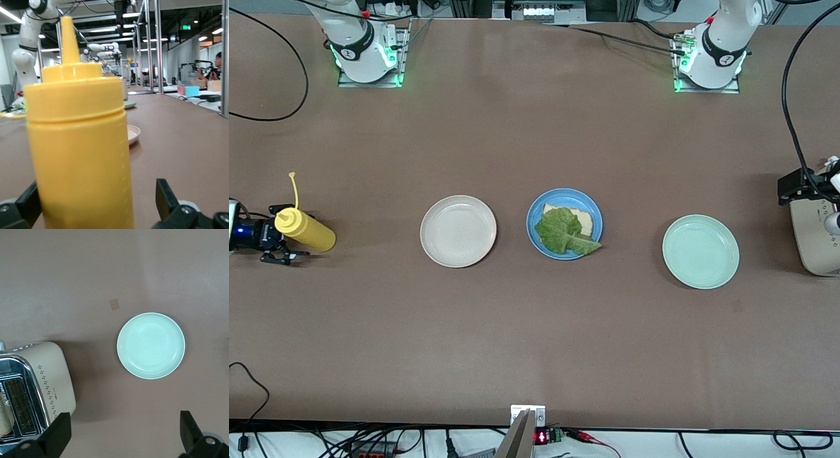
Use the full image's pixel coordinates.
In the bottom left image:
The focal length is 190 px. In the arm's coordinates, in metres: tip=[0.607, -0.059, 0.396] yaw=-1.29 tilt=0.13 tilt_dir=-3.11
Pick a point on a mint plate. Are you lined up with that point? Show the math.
Mint plate: at (150, 346)
Going straight down, the gripper lands at: (139, 337)
Gap right in the image ≈ 0.035 m
Gap up in the image ≈ -0.027 m
Image right, in the arm's axes = (cos(yaw), sin(yaw)) = (cos(-1.29), sin(-1.29)) = (0.277, -0.961)
Image up, in the arm's axes = (-sin(yaw), cos(yaw)) = (0.961, 0.277)
Move = gap right × image right + gap up × image up = 0.035 × (0.277, -0.961) + (-0.027) × (0.961, 0.277) = (-0.016, -0.041) m
Goal = tip + move = (0.607, -0.059) + (-0.016, -0.041) = (0.591, -0.100) m
Length of the move = √((-0.016)² + (-0.041)²) = 0.044 m
Lined up (within 0.02 m)? 0.044 ≥ 0.02, so no
